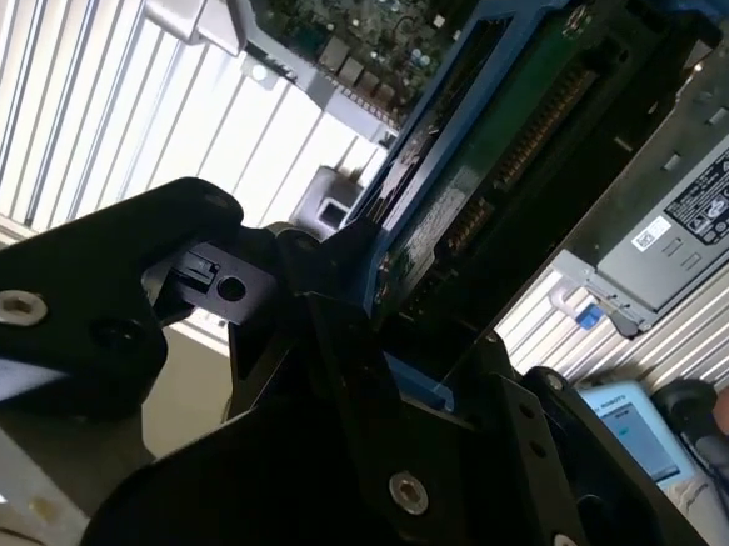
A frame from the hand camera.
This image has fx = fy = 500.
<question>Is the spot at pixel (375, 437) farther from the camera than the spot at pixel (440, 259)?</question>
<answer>No</answer>
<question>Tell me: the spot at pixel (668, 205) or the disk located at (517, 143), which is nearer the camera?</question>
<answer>The disk located at (517, 143)</answer>
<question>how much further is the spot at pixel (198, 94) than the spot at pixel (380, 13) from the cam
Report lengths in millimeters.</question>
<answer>~64 mm</answer>
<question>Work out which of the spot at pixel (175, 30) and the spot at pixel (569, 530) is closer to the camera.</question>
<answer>The spot at pixel (569, 530)</answer>
